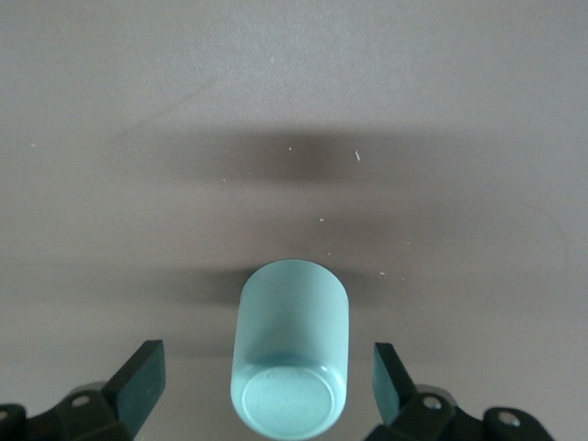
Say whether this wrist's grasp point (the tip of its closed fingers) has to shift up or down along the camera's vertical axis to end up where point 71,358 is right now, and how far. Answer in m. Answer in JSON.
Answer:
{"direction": "down", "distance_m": 0.042}

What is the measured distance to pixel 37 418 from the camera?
10.6 centimetres

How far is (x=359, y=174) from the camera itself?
0.21 meters

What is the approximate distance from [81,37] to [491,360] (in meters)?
0.33

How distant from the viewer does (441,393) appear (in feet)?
0.85

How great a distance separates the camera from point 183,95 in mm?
202

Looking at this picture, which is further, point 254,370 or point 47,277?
point 47,277

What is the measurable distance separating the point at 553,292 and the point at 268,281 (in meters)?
0.19

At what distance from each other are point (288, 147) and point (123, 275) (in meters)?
0.14

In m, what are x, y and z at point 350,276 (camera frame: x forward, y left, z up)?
(0.235, -0.036, -0.036)

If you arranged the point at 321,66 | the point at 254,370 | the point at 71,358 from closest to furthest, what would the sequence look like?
the point at 254,370
the point at 321,66
the point at 71,358

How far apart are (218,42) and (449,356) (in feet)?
0.83

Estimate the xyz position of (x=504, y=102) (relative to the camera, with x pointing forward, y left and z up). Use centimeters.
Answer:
(19.9, -11.7, 6.7)

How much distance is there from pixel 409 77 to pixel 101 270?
228mm

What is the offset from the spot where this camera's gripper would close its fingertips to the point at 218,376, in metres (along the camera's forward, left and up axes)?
(0.100, 0.048, -0.055)

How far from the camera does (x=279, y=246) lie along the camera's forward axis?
23.0 centimetres

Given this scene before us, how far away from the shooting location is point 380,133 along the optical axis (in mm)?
206

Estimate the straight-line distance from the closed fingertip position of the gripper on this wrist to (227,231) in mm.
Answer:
90

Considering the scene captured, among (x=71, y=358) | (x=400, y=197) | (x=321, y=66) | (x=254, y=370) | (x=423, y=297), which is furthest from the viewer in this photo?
(x=71, y=358)

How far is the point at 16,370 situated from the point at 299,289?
234mm

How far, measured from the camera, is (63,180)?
0.719ft

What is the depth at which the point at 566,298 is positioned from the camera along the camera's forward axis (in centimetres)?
23.6

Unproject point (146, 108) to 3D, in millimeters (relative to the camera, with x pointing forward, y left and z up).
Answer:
(205, 87, 65)

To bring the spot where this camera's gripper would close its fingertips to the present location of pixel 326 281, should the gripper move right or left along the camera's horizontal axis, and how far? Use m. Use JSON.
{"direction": "right", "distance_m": 0.030}

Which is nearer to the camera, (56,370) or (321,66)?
(321,66)

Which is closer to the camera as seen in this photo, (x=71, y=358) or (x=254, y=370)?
(x=254, y=370)

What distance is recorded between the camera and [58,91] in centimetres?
20.3
